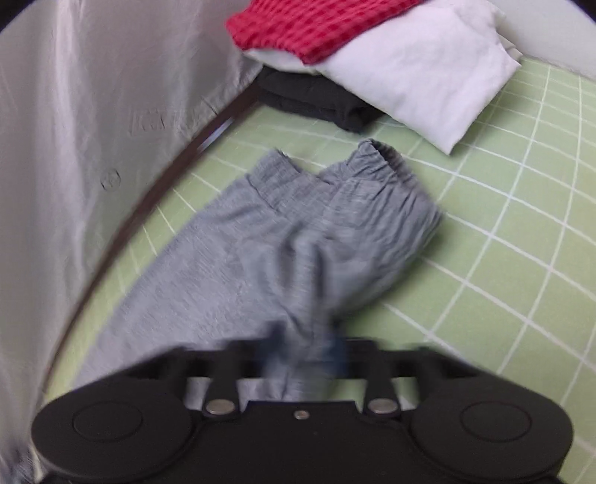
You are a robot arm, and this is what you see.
**Ranking the mat at (522, 260) and the gathered waistband at (376, 164) by distance from the camera, which comes out farther?**
The gathered waistband

**How far does the camera sit from the spot at (328, 88)?**
9.6 inches

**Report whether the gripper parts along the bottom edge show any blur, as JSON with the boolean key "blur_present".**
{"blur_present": true}

**What is the distance between the camera and the spot at (138, 117)?**
11.4 inches

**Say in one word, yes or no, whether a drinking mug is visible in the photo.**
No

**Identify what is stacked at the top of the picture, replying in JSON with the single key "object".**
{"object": "folded fabric items"}

**Give the depth of the spot at (528, 144) relative to the camera.**
6.2 inches

